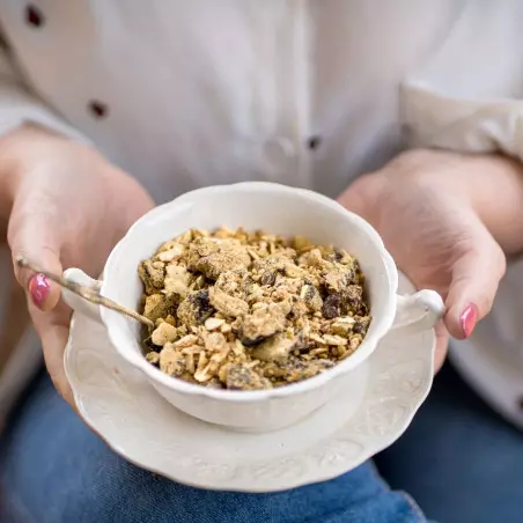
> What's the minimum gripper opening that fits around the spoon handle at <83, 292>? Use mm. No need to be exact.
5 mm
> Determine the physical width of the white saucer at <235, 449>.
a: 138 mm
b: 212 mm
a
